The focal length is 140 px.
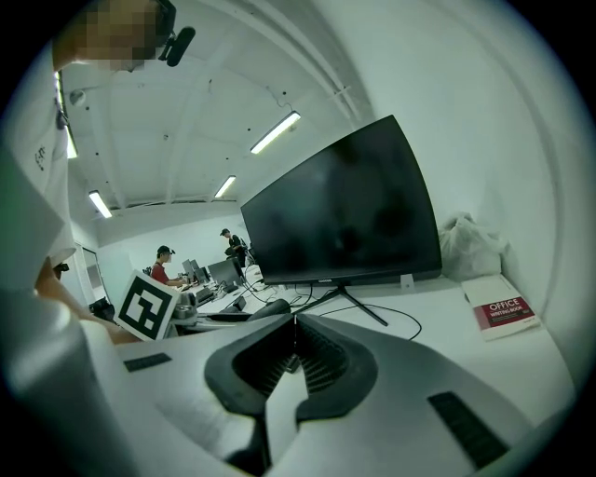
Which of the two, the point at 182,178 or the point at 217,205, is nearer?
the point at 182,178

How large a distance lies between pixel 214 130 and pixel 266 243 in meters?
2.882

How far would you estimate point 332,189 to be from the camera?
13.00 inches

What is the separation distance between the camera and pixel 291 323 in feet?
0.317

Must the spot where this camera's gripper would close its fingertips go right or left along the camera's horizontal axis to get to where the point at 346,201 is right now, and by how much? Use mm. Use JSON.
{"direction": "right", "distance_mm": 124}

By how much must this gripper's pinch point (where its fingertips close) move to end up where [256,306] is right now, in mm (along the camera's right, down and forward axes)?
(-191, 255, 521)

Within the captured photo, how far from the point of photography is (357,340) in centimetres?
6.1

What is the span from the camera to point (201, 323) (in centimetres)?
14.9

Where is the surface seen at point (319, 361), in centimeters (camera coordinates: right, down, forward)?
(1.4, 7.5, 7.2)

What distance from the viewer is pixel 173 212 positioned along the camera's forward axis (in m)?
3.313

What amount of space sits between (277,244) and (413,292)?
0.453 meters

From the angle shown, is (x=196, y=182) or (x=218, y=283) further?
(x=196, y=182)

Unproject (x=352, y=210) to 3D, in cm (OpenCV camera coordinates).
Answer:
(12.9, -7.5, 31.5)

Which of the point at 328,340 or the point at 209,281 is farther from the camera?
the point at 209,281

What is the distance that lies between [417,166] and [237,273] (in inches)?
45.10

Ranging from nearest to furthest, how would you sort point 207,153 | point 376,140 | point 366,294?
point 376,140 < point 366,294 < point 207,153

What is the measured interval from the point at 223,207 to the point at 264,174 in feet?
5.989

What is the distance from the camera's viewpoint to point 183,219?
347.8cm

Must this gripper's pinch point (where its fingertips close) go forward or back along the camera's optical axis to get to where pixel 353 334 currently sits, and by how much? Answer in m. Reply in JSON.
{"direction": "back", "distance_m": 0.040}

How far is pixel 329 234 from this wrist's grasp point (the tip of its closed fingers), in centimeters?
28.3

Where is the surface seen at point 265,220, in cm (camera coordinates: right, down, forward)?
(-11.3, -7.6, 49.0)

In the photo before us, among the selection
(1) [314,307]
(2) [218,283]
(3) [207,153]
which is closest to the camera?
(1) [314,307]

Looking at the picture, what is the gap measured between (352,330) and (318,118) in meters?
3.333

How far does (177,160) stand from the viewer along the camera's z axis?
6.930ft

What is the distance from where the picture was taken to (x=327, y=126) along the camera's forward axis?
2447 mm

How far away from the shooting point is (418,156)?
1.031m

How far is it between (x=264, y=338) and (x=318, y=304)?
1.452 ft
